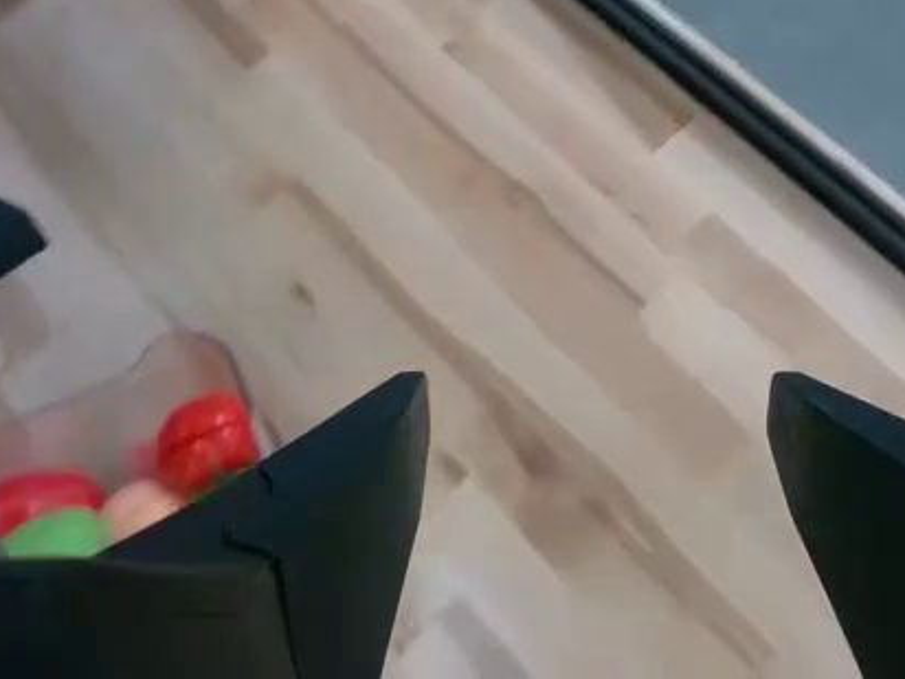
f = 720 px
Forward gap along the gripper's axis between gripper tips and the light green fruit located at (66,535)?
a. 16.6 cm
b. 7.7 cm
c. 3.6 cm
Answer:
a.
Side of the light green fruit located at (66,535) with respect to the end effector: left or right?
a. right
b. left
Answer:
b.
